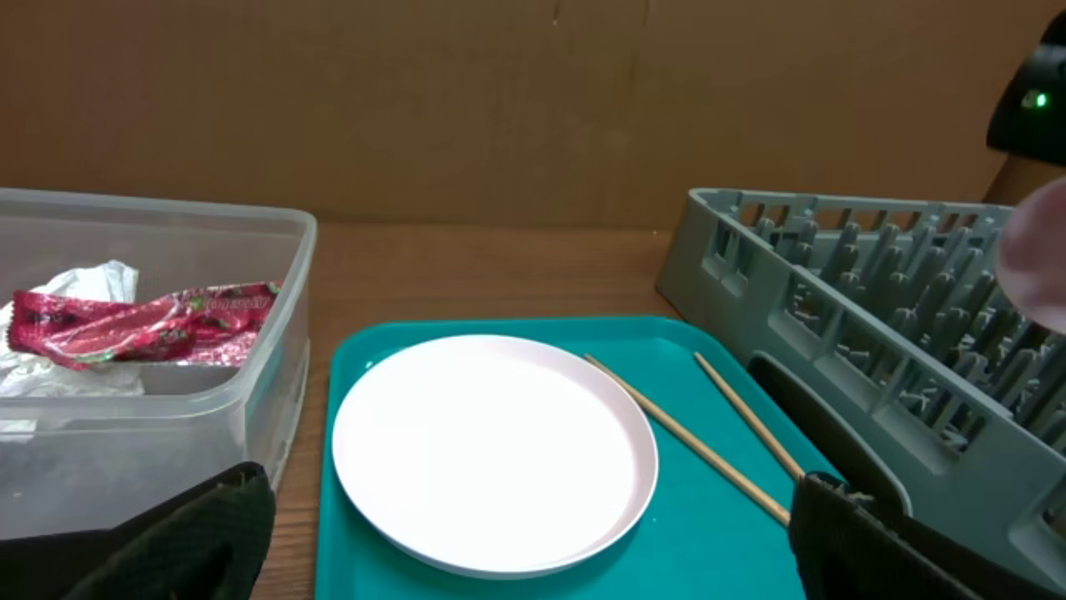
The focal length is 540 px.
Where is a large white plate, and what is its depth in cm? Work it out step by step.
Position in the image: (497, 455)
Opposite edges: (333, 456), (657, 456)
Span in the image = 657 - 333 = 324 px
Actual span ≈ 18.4 cm
Distance = focal length * actual span / span in the image = 540 * 18.4 / 324 = 30.7 cm
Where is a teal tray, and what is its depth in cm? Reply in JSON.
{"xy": [705, 547], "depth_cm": 29.1}
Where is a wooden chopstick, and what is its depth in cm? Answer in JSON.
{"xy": [683, 434], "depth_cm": 36.0}
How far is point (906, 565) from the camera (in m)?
0.067
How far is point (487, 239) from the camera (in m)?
0.603
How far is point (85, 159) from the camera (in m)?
0.506
